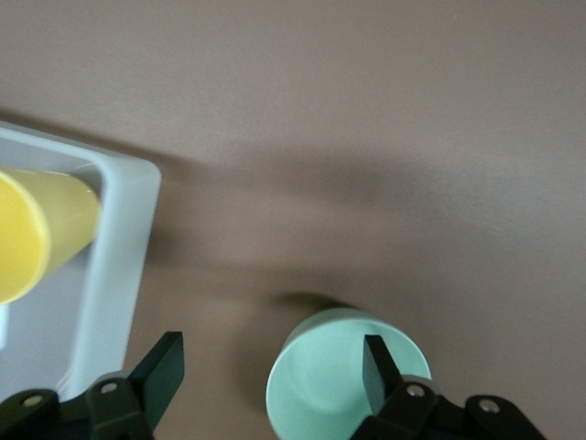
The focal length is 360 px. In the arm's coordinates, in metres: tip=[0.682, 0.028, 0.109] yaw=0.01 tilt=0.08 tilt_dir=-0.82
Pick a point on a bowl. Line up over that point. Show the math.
Bowl: pixel (343, 376)
Spot straight below the gripper: (274, 281)
Error right in the picture ≈ 0.055 m
Error up in the picture ≈ -0.086 m
Picture right, in the arm's axes = (cos(yaw), sin(yaw)) = (cos(0.01), sin(0.01)) = (1.000, 0.010)
Picture up, in the arm's axes = (-sin(yaw), cos(yaw)) = (-0.010, 1.000)
Move = error right × picture right + error up × picture up = 0.055 × (1.000, 0.010) + (-0.086) × (-0.010, 1.000) = (0.056, -0.085) m
Target = tip + move = (0.682, 0.028) + (0.056, -0.085) = (0.738, -0.057) m
Length of the move = √(0.056² + (-0.085)²) = 0.102 m
Already lined up (within 0.02 m)? 0.102 ≥ 0.02, so no
